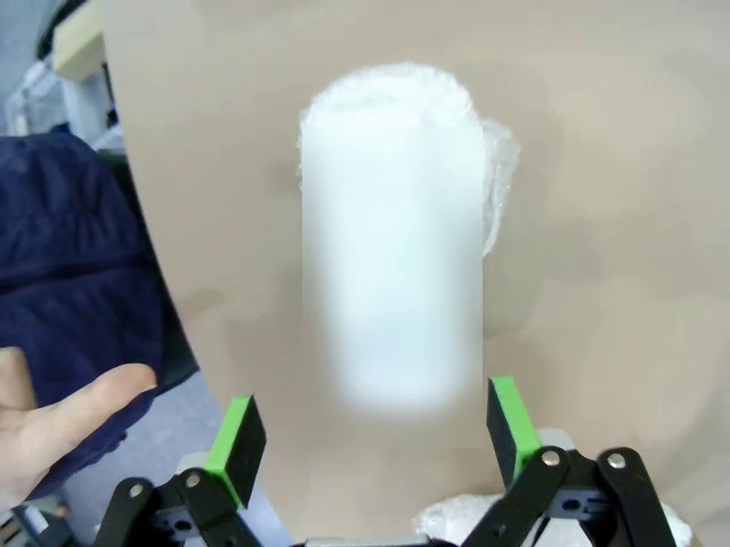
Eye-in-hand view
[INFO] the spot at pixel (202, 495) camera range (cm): 8.7
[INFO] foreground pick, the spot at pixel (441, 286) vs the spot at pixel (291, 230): spot at pixel (441, 286)
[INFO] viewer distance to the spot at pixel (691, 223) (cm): 22.0
